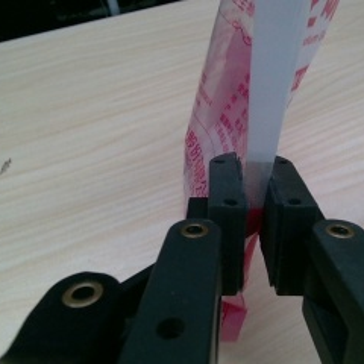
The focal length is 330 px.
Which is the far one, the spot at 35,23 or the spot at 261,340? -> the spot at 35,23
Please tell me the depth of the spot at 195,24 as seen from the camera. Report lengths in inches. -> approx. 15.2 in
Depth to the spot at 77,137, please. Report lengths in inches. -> approx. 11.0 in
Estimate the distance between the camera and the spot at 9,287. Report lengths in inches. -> approx. 7.9 in
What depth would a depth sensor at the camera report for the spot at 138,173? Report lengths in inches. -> approx. 9.6 in
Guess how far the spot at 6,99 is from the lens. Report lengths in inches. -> approx. 12.9 in
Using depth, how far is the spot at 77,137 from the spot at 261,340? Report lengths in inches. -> approx. 8.1 in
